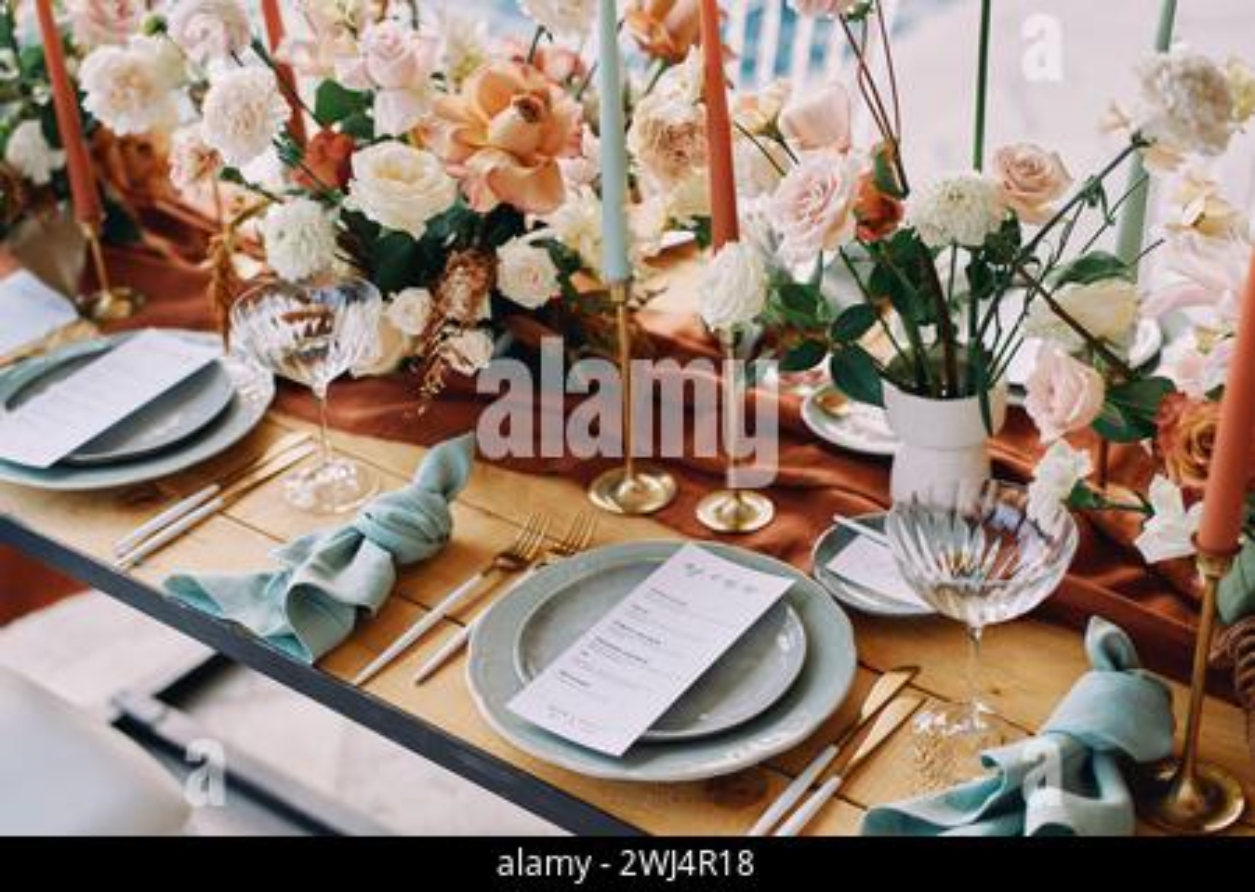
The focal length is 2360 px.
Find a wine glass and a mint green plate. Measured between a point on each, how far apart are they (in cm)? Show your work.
Wine glass: pixel (974, 592), depth ≈ 148.1 cm
Mint green plate: pixel (665, 756), depth ≈ 149.6 cm
Gap across the image ≈ 22.1 cm
Depth gap = 149.6 - 148.1 = 1.5 cm
Straight-line distance = √(gap across the image² + depth gap²) = √(22.1² + 1.5²) = 22.2 cm
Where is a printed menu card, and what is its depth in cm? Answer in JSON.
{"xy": [648, 650], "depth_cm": 158.3}
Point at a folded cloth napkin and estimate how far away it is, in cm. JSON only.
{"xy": [338, 564], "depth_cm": 169.1}
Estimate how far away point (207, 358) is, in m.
1.99
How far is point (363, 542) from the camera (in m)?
1.71
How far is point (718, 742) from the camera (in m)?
1.51
